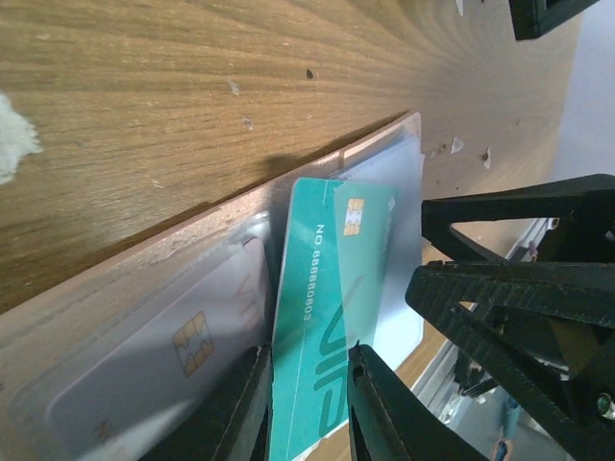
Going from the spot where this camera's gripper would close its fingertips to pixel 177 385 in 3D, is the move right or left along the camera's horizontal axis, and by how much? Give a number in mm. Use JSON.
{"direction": "left", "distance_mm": 28}

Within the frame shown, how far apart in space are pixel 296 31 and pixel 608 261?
15.3 cm

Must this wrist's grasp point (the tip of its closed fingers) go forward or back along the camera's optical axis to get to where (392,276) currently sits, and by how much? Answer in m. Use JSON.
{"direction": "forward", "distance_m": 0.046}

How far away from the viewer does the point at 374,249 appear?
0.412ft

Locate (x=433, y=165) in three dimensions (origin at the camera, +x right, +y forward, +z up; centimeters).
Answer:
(6.0, 17.8, 3.3)

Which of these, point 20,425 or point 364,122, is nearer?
point 20,425

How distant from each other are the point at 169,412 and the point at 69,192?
0.05 metres

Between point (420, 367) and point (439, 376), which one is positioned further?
point (439, 376)

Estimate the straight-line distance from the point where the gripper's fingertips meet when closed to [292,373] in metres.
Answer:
0.01

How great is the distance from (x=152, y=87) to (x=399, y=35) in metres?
0.10

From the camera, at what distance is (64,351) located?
6.3 cm

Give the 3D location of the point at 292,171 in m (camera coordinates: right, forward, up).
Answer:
(-0.004, 0.100, 0.017)

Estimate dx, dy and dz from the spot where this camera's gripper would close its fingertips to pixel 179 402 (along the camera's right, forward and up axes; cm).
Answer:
(-2.8, -1.5, -0.2)

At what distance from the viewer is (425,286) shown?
11.9cm

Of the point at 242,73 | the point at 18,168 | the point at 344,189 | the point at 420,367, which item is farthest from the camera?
the point at 420,367

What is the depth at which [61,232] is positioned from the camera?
0.06 metres

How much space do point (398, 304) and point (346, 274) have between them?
47 millimetres

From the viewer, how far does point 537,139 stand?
0.38m

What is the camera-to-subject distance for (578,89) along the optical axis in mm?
491

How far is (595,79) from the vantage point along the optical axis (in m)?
0.48

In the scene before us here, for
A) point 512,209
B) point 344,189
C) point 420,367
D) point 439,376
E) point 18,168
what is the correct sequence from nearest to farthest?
1. point 18,168
2. point 344,189
3. point 512,209
4. point 420,367
5. point 439,376

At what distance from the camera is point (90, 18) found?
57 mm

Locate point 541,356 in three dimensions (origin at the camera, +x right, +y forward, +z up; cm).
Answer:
(20.4, 32.3, -10.6)

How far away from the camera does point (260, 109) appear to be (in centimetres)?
8.8

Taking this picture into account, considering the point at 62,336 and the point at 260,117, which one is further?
the point at 260,117

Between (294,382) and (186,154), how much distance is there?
6.9 cm

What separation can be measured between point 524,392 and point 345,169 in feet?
0.29
